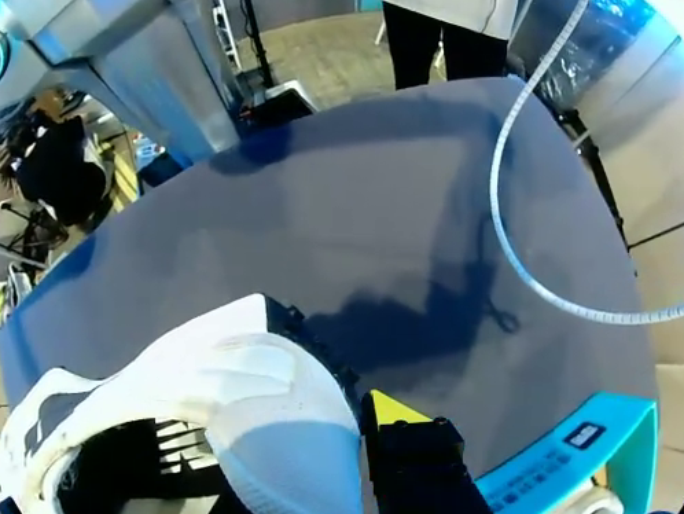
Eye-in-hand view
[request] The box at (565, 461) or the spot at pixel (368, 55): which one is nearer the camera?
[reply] box at (565, 461)
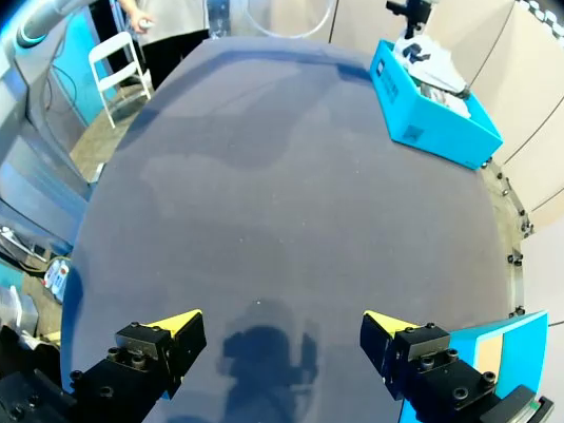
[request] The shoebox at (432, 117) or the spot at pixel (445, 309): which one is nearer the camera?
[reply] spot at pixel (445, 309)
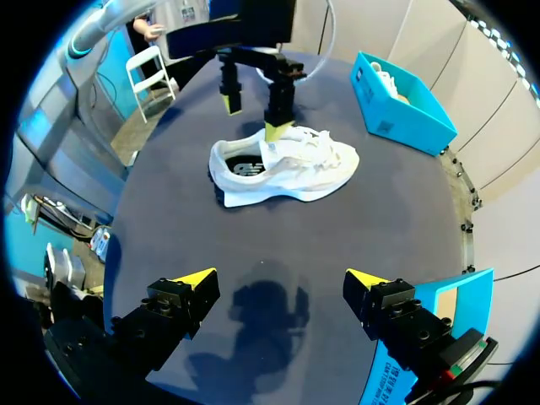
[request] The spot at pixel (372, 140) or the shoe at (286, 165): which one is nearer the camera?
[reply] shoe at (286, 165)
